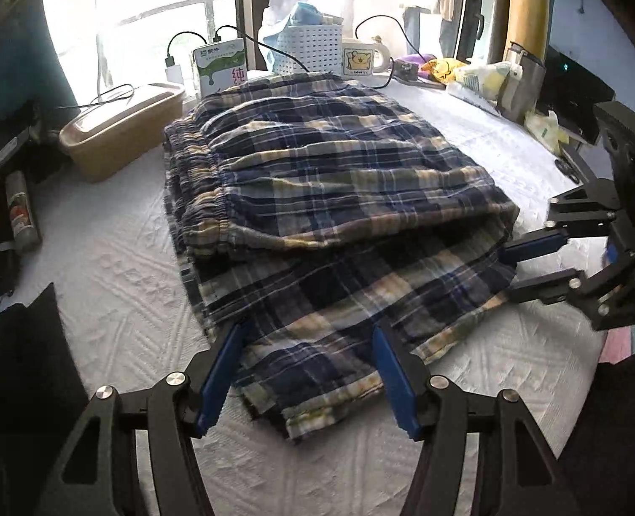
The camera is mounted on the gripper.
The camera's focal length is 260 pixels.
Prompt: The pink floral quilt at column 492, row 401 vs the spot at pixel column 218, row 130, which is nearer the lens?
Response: Not visible

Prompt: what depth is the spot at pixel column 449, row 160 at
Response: Approx. 18.3 cm

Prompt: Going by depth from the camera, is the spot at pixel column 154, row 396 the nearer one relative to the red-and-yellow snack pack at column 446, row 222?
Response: Red-and-yellow snack pack not found

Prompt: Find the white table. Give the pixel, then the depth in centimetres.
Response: column 112, row 280, 14.2 cm

